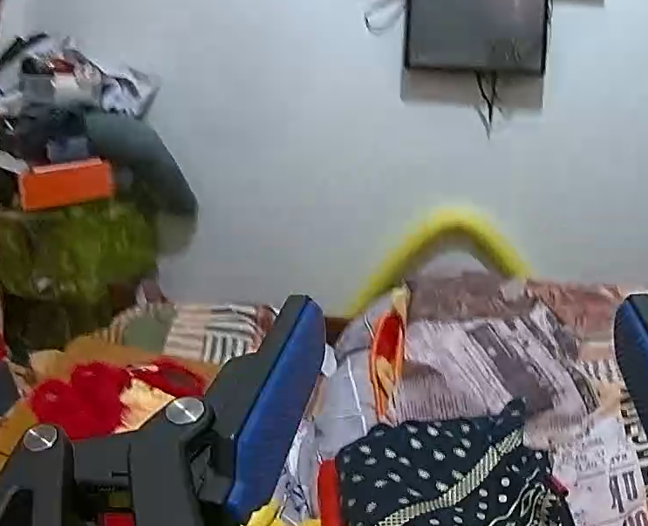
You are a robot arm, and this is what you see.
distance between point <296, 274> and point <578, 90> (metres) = 1.0
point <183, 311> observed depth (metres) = 1.2
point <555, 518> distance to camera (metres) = 0.4
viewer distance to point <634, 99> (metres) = 1.3
